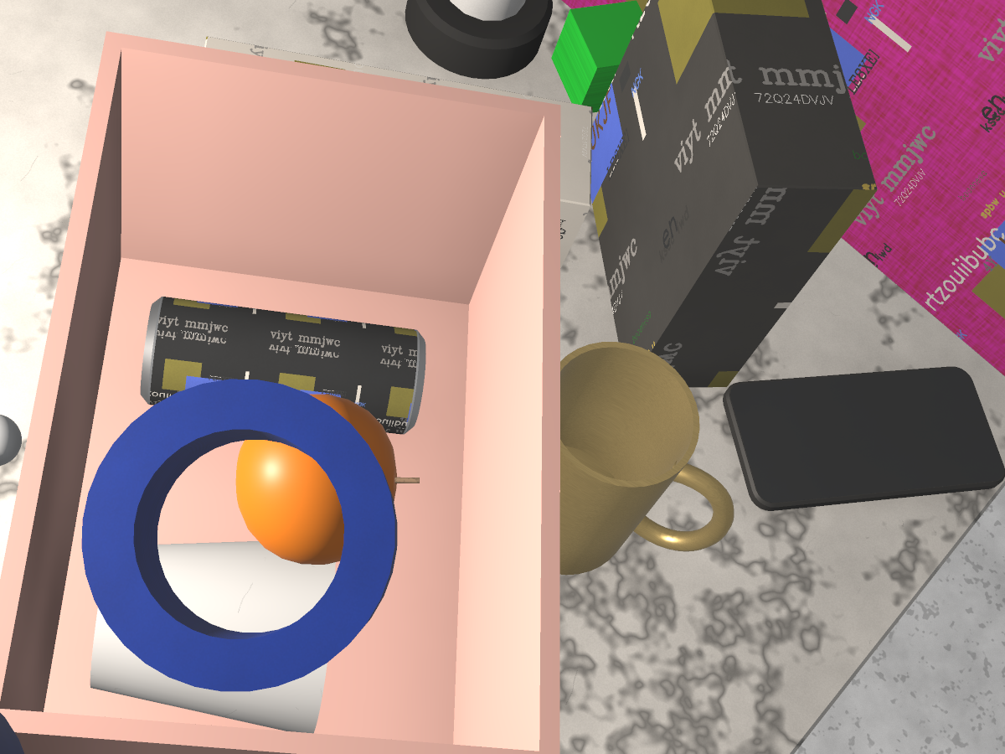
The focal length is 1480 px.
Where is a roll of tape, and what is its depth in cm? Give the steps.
Pixel: (136, 516)
Endpoints: (115, 634), (360, 436)
Span in pixels = √((360 - 115)² + (634 - 436)²) = 315 px
Actual span ≈ 11.2 cm
Depth = focal length × actual span / span in pixels = 1480 × 11.2 / 315 = 52.6 cm
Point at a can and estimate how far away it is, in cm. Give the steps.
Pixel: (285, 356)
Endpoints: (144, 348), (423, 385)
Span in pixels = √((423 - 144)² + (385 - 348)²) = 281 px
Actual span ≈ 13.3 cm
Depth = focal length × actual span / span in pixels = 1480 × 13.3 / 281 = 70.0 cm
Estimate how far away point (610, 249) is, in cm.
83.0
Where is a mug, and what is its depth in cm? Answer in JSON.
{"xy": [626, 440], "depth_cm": 74.8}
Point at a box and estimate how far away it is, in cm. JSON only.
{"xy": [722, 176], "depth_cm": 67.9}
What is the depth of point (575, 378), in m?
0.707
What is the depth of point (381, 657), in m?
0.704
